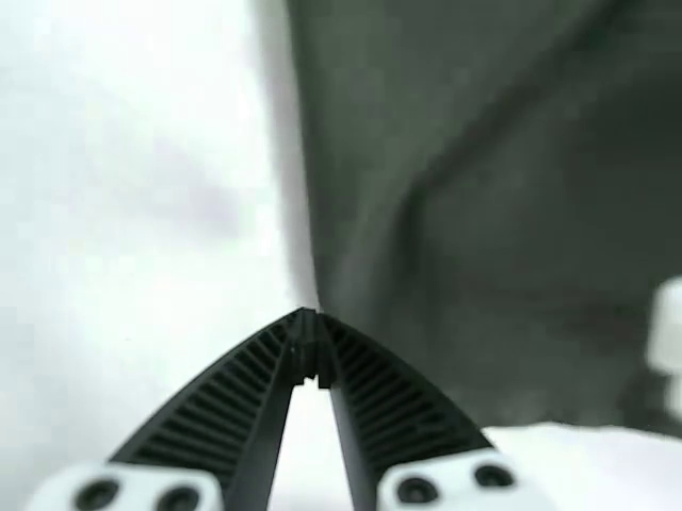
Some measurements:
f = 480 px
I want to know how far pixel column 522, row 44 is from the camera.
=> Approx. 129 millimeters
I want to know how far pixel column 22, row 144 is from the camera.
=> Approx. 145 millimeters
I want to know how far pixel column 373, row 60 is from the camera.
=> Approx. 129 millimeters
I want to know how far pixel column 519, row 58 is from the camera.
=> Approx. 130 millimeters
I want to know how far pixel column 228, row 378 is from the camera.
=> Approx. 101 millimeters
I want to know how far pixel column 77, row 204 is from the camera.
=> Approx. 150 millimeters
